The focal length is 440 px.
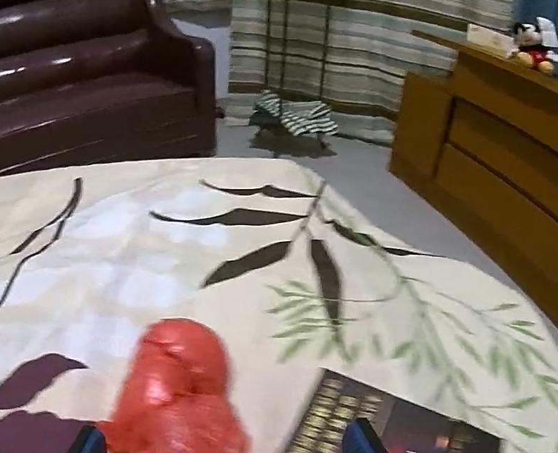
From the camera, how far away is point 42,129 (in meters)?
1.38

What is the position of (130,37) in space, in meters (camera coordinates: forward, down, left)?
(1.940, -0.985, 0.693)

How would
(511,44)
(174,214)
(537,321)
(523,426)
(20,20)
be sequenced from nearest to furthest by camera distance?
(523,426), (537,321), (174,214), (511,44), (20,20)

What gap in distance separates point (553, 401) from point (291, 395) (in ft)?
0.50

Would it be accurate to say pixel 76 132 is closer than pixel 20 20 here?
Yes

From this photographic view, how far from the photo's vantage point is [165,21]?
75.55 inches

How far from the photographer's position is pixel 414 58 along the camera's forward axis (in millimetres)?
1986

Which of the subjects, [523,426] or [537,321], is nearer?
[523,426]

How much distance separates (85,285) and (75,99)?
5.267 ft

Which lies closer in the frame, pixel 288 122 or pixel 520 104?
pixel 520 104

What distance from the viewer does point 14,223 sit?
32.0 centimetres

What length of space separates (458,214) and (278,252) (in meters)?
1.48

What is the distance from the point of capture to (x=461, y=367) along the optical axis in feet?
0.70

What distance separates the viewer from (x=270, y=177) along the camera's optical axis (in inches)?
16.58

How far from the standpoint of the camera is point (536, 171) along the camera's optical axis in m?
1.21

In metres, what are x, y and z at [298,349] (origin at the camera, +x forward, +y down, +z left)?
(0.212, 0.061, -0.010)

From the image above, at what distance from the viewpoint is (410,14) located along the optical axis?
74.14 inches

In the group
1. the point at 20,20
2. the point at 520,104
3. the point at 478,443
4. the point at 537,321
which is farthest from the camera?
the point at 20,20

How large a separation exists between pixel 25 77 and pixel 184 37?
71.9 centimetres

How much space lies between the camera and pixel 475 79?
4.453ft

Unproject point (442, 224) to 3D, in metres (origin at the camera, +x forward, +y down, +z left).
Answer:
(1.638, -0.033, -0.647)

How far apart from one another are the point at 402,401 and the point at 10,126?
1609 millimetres

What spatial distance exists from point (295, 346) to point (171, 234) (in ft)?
0.48
